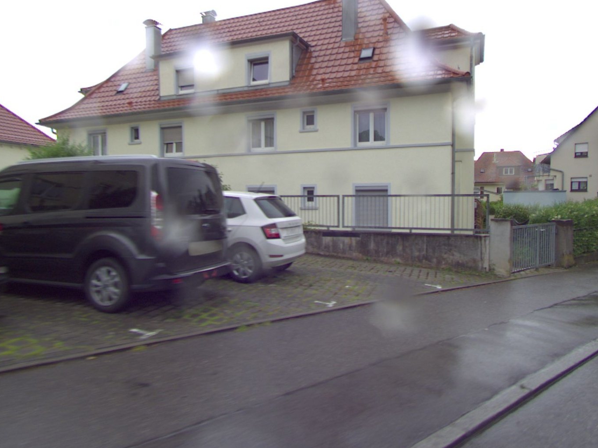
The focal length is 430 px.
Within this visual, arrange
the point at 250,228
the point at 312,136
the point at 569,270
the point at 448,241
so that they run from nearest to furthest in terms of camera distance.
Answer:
1. the point at 250,228
2. the point at 448,241
3. the point at 569,270
4. the point at 312,136

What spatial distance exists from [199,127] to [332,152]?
582 centimetres

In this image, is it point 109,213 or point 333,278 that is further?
point 333,278

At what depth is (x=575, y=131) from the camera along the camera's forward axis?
36316 millimetres

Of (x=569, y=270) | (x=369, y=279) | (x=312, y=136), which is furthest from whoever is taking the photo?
(x=312, y=136)

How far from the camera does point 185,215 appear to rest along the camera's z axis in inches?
203

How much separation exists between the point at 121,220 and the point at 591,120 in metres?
41.0

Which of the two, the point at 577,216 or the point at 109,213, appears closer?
the point at 109,213

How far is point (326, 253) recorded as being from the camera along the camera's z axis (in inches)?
435

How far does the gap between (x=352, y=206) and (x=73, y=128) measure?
13957 millimetres

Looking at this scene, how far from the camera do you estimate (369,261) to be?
32.7 feet

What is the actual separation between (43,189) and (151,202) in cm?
187

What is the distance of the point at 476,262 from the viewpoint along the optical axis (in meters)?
9.66

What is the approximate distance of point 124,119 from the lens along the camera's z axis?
61.9 feet

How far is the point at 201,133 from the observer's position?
691 inches

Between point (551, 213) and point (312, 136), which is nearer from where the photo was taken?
point (551, 213)

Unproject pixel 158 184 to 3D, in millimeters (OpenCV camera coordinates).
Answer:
(-1622, -437, 4959)

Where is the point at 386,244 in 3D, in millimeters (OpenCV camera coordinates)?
(2091, 474, 10443)

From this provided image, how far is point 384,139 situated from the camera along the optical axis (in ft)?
48.9

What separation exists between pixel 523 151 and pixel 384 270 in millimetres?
64039

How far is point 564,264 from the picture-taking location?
11446mm

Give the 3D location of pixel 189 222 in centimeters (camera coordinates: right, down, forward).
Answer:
(-132, -2, 522)

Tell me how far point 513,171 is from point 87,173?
6523cm
